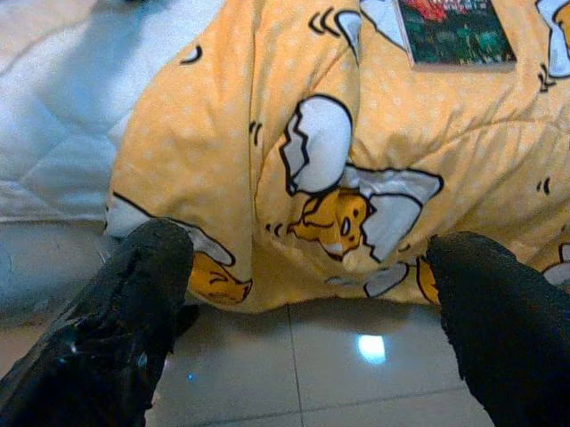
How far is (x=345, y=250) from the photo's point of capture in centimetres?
47.1

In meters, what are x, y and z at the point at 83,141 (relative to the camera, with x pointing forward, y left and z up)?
(0.399, 0.219, 0.074)

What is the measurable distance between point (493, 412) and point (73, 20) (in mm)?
540

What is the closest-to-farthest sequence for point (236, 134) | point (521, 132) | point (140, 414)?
1. point (140, 414)
2. point (236, 134)
3. point (521, 132)

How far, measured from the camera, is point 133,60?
42.0 cm

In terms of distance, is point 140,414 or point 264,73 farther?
point 264,73

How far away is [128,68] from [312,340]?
27.42 inches

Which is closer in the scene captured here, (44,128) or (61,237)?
(44,128)

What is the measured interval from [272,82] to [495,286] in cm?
35.4

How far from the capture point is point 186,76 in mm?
400

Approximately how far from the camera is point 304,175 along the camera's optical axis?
40.8 cm

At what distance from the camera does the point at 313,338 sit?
863mm

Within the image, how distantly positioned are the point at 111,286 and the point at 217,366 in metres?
0.845

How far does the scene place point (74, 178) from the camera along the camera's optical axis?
409 millimetres

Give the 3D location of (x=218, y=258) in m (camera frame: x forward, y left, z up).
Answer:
(0.475, 0.083, -0.065)

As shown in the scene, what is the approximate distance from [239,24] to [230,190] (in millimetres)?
185

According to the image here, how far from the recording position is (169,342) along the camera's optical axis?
0.271 ft

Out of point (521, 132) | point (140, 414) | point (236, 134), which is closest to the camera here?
point (140, 414)

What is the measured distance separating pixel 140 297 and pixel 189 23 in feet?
1.521

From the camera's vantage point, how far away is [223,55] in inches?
15.76

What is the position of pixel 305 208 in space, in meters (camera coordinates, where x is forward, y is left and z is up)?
(0.432, -0.027, 0.000)

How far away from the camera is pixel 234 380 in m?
0.818

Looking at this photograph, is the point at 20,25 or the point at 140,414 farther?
the point at 20,25
